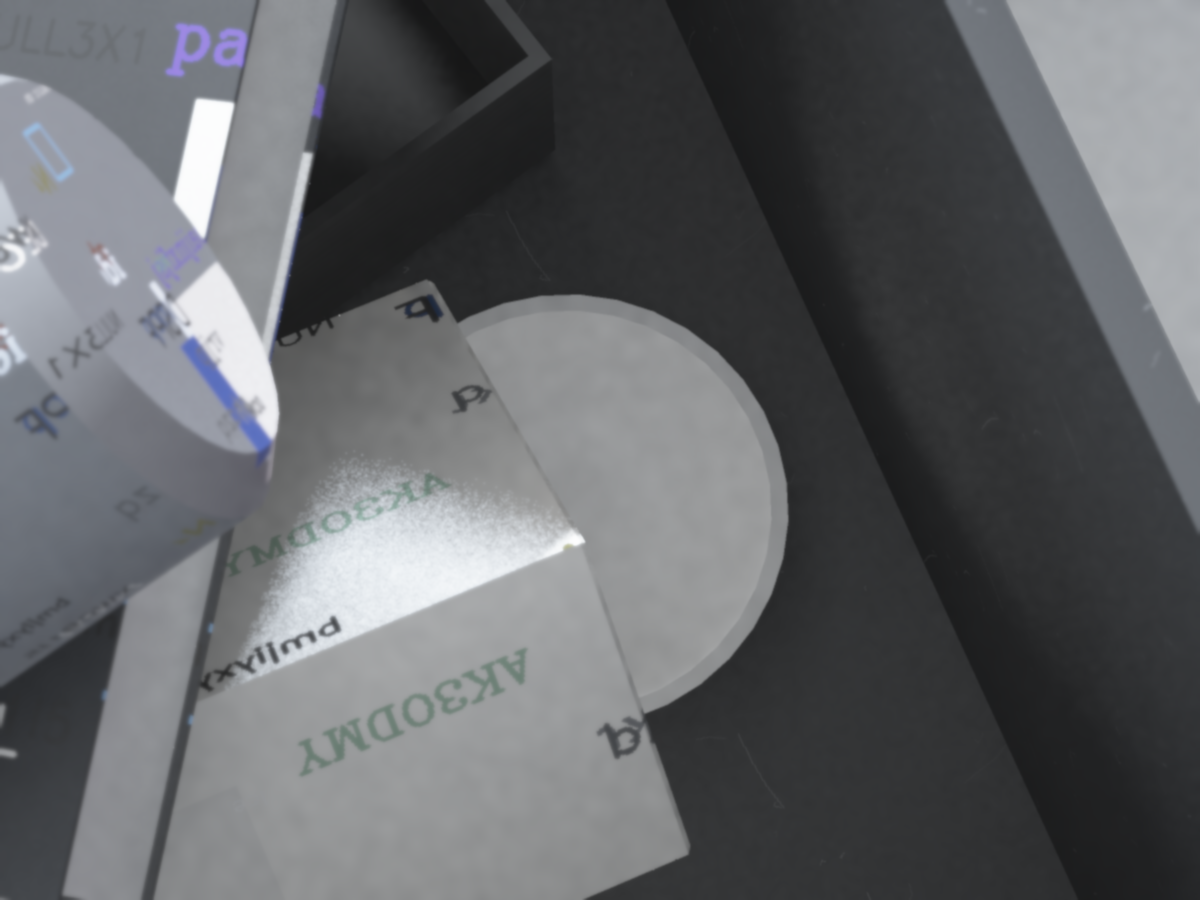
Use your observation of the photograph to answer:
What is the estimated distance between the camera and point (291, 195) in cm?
54.8

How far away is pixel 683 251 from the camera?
2.345 feet

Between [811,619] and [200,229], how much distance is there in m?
0.209

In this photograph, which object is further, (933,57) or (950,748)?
(950,748)

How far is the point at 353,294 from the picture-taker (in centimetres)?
70.7

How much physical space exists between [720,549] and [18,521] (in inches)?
10.02

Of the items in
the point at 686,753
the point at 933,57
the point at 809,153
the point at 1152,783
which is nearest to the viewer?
the point at 933,57

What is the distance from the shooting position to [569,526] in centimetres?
56.9

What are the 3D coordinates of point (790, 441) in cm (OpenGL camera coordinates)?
(3.6, 0.2, -70.6)

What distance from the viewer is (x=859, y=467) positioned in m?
0.705

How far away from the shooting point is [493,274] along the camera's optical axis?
2.342ft

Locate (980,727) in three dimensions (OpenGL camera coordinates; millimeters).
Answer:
(71, -51, -694)

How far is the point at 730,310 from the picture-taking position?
28.04 inches

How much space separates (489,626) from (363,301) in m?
0.158

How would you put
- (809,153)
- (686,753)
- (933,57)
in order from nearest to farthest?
(933,57), (809,153), (686,753)

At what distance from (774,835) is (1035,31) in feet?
0.544

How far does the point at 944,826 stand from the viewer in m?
0.690

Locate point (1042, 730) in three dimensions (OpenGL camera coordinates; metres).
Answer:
(0.077, -0.049, -0.651)

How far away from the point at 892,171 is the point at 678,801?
159 mm

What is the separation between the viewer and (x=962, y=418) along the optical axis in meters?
0.605

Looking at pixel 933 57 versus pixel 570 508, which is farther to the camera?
pixel 570 508

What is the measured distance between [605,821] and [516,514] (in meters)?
0.053
